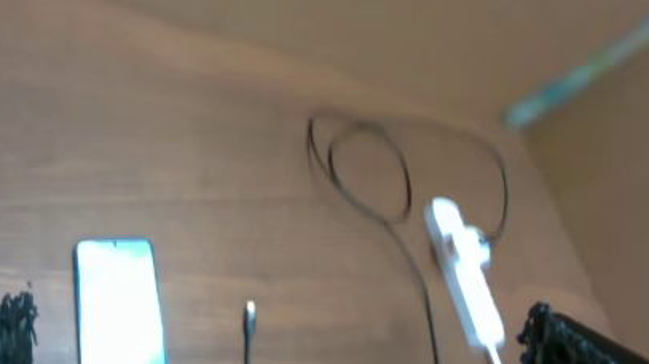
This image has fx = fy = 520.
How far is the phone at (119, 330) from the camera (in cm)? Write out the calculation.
Actual size ≈ 7.3 cm
Edges: (79, 333), (162, 328)
Size in the image = √((162 − 79)² + (333 − 328)²) = 83 px
Depth = focal length × actual size / size in the image = 520 × 7.3 / 83 = 45.7 cm
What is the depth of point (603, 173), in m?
0.979
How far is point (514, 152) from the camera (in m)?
1.063
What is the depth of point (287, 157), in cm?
70.7
